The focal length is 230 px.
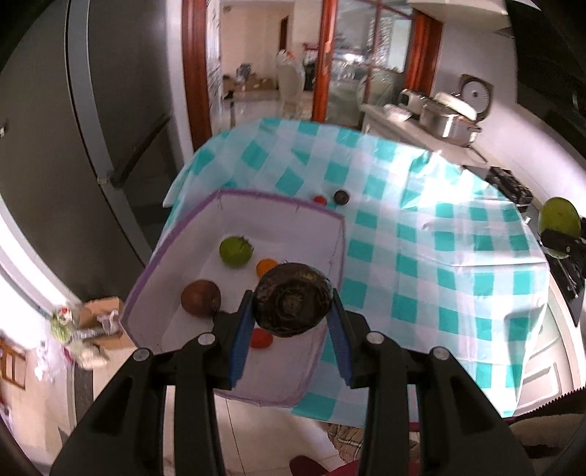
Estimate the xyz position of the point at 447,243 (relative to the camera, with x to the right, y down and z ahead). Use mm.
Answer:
(400, 5, 484)

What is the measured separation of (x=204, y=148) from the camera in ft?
1.268

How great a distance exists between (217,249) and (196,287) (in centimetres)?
14.0

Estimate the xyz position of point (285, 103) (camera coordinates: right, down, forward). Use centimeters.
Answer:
(-7.2, -157.1, 223.0)

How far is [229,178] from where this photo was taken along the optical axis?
44.0 cm

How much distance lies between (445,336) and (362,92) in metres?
1.524

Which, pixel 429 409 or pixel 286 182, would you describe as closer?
pixel 429 409

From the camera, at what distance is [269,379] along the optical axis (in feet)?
0.944

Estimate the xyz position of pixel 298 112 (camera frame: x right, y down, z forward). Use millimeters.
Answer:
(69, -1374, 2124)

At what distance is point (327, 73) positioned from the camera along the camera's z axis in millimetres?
1066

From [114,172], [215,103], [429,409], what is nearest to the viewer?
[429,409]

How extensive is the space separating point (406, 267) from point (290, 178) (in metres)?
0.343

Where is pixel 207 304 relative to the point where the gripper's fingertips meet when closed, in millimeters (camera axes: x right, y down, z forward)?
(-128, 60, 185)

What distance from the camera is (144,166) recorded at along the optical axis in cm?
64.1

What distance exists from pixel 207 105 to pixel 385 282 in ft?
4.181

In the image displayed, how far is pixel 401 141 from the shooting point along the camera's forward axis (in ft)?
3.070

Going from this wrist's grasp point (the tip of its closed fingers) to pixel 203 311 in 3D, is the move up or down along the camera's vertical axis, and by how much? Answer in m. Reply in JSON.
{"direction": "down", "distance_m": 0.071}

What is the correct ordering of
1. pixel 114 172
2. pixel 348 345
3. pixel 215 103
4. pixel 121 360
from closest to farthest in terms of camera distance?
pixel 348 345
pixel 114 172
pixel 121 360
pixel 215 103

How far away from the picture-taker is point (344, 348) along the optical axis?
0.077 metres

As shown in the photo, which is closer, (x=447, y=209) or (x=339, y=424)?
(x=339, y=424)

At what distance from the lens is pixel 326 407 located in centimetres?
26.5

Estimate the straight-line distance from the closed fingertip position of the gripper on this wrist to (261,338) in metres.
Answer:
0.215

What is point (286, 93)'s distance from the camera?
2.100m

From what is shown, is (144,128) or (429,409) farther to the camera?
(144,128)

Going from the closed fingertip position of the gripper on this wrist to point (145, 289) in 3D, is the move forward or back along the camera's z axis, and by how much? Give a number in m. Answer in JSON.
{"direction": "forward", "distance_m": 0.136}

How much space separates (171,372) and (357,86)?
1.658 metres

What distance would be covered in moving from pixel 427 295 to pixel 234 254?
0.396m
